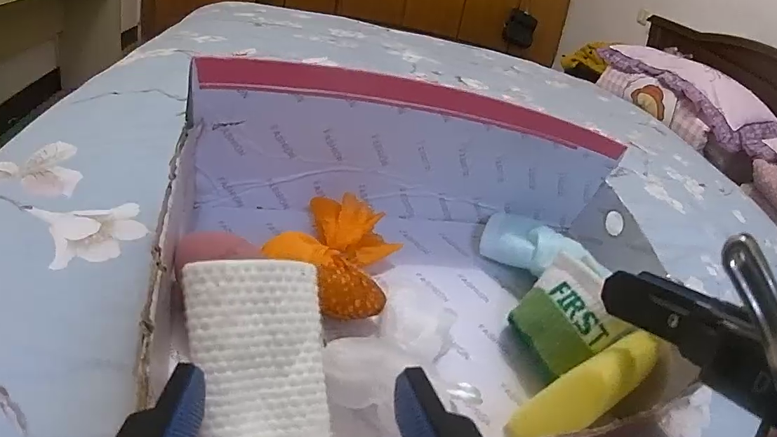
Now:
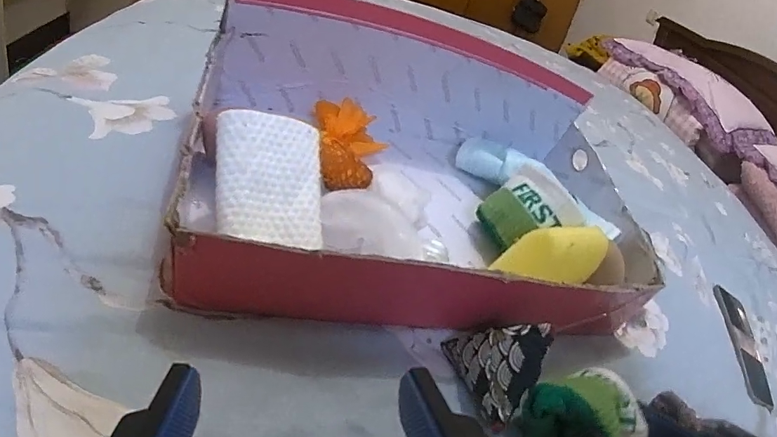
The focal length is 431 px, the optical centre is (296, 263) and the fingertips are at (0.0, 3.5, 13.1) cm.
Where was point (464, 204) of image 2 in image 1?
[492, 305]
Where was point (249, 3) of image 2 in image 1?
[217, 87]
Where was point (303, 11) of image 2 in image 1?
[284, 90]
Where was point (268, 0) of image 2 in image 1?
[240, 81]
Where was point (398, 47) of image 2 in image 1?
[404, 121]
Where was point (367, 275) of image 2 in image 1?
out of view
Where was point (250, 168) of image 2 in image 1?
[230, 341]
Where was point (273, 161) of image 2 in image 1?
[259, 325]
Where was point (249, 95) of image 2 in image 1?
[233, 194]
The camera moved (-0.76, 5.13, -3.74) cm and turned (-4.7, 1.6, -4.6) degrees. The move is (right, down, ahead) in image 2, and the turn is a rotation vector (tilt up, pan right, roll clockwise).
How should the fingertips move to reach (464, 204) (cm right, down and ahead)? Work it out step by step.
Same point in image 1: (492, 305)
Lens distortion: too large to triangulate
Depth by eye ~ 26.3 cm
Right of the camera ~ 10.9 cm
Down from the camera ~ -3.9 cm
Offset = (right, down, depth) - fingertips = (10.9, -3.9, 26.3) - (0.0, 3.5, 13.1) = (10.9, -7.4, 13.2) cm
Between the fingers? no
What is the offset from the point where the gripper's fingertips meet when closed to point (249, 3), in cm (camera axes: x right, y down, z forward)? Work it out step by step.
Same point in image 1: (217, 87)
Lens distortion: too large to triangulate
Depth by eye ~ 21.7 cm
Right of the camera ~ -2.8 cm
Down from the camera ~ -15.2 cm
Offset = (right, down, depth) - fingertips = (-2.8, -15.2, 21.7) - (0.0, 3.5, 13.1) = (-2.8, -18.7, 8.6) cm
Between the fingers? no
